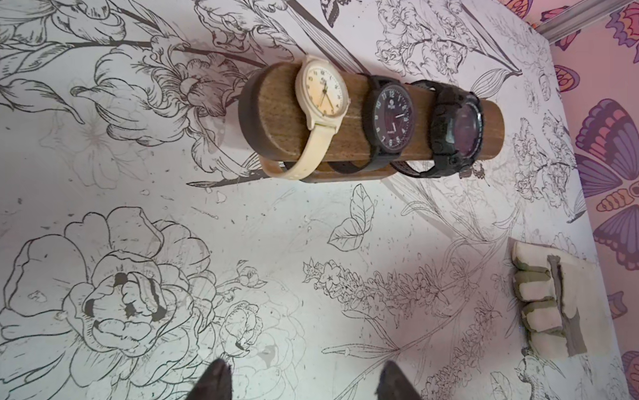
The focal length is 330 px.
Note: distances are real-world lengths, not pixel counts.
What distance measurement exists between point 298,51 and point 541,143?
0.483 metres

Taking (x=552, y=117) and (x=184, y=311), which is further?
(x=552, y=117)

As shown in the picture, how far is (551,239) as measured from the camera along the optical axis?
0.523 m

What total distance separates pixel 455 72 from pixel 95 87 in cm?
42.1

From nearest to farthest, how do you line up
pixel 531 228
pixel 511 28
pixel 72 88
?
pixel 72 88, pixel 531 228, pixel 511 28

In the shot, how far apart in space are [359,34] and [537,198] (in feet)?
1.225

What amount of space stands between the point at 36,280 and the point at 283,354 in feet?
0.490

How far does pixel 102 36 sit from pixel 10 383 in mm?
184

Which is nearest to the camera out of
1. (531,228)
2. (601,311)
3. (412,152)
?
(412,152)

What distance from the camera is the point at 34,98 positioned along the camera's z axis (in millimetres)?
176

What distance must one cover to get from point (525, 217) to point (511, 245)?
0.064 m

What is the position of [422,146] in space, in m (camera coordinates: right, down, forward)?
(0.072, -0.036, 0.240)

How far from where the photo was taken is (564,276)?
0.494 meters

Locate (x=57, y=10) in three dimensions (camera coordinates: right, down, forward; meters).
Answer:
(-0.156, -0.106, 0.190)

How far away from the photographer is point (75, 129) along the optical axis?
7.27 inches

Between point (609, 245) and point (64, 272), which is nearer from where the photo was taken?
point (64, 272)

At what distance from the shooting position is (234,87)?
0.824 ft

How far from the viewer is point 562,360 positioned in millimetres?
464

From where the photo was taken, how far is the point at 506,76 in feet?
1.800

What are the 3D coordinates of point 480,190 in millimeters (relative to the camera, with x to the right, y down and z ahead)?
(203, -12, 432)

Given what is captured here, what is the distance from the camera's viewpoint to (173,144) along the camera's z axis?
21.6 cm

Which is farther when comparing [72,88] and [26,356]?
[72,88]

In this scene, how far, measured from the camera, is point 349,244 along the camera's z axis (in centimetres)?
28.8
